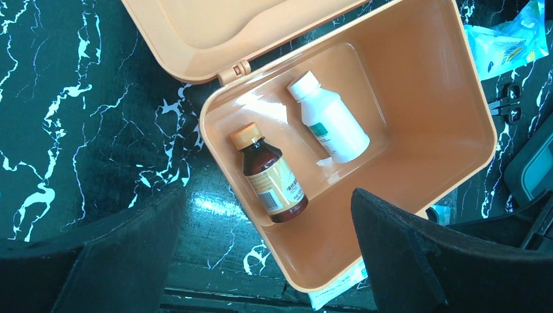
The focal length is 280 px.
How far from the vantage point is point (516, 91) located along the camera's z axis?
16.38 inches

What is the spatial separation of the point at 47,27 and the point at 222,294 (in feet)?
1.011

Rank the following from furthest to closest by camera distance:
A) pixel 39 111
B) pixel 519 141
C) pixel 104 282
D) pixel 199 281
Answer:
1. pixel 519 141
2. pixel 199 281
3. pixel 39 111
4. pixel 104 282

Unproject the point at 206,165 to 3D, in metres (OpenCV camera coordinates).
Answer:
(-0.068, 0.007, 0.293)

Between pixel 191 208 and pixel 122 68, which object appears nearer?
pixel 122 68

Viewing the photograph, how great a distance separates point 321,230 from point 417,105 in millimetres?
163

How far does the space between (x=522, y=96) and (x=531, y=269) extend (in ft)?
1.697

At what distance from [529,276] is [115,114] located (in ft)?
0.964

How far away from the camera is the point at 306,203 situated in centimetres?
28.4

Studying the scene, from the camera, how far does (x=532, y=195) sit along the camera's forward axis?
41.2 cm

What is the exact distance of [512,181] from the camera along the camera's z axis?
41.5cm

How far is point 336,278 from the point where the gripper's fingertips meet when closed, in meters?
0.100

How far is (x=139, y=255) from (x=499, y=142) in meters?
0.506

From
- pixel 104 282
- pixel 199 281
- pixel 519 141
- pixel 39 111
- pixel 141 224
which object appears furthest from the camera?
pixel 519 141

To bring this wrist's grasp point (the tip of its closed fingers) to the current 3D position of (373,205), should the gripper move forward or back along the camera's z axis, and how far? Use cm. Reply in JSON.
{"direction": "back", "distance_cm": 3.0}

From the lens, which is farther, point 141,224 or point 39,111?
point 39,111

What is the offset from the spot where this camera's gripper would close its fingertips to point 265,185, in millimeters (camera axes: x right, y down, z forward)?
(-4, 7, 118)

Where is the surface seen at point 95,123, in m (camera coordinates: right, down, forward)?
(-0.163, -0.033, 0.259)

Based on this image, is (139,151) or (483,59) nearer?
(139,151)

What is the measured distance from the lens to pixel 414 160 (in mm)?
296

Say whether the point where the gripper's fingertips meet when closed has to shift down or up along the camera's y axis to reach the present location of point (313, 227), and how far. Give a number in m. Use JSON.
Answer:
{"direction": "down", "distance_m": 0.049}

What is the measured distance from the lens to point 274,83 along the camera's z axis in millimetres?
301

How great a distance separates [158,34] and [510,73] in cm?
48.5

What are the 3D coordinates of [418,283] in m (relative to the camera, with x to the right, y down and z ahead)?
(0.044, 0.037, 0.083)

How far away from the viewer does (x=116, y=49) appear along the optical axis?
258 mm

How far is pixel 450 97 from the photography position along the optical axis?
0.251 m

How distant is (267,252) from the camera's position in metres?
0.323
